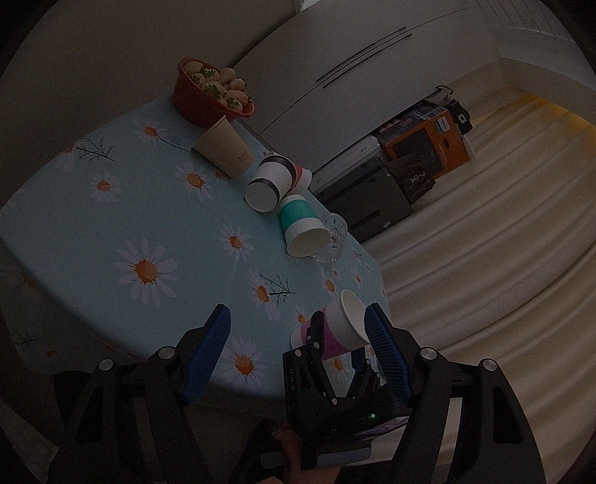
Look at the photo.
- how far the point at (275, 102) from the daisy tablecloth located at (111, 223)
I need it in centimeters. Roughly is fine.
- About 154 cm
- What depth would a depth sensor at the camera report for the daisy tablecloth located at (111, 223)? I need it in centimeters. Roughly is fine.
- About 16 cm
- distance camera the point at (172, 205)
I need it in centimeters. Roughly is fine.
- About 23 cm
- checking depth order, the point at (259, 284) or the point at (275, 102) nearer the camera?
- The point at (259, 284)
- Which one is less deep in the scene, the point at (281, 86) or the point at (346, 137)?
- The point at (281, 86)
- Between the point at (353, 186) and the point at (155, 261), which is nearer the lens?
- The point at (155, 261)
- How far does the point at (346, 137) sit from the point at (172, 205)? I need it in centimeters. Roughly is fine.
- About 158 cm
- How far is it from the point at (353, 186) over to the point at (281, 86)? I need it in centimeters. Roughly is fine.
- About 85 cm
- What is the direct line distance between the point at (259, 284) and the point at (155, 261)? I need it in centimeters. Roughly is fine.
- About 14 cm
